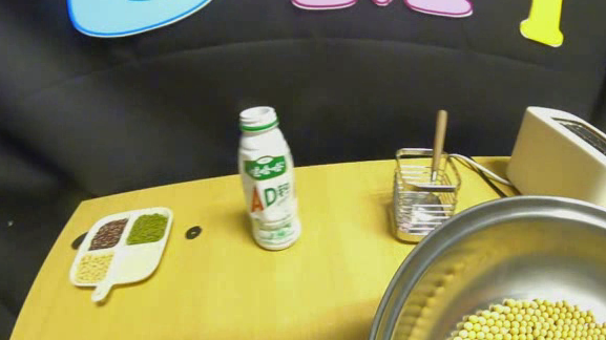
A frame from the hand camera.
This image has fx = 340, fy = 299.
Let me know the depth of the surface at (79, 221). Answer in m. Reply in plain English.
From where the picture was taken, the surface at (79, 221) is about 0.538 m away.
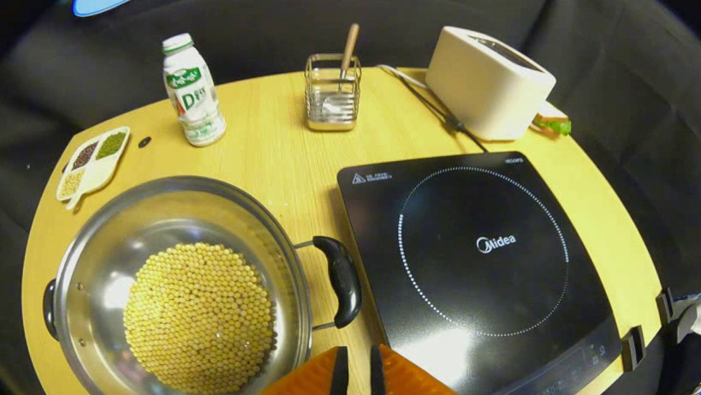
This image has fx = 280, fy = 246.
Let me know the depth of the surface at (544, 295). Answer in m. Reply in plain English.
From where the picture was taken, the surface at (544, 295) is about 0.199 m away.
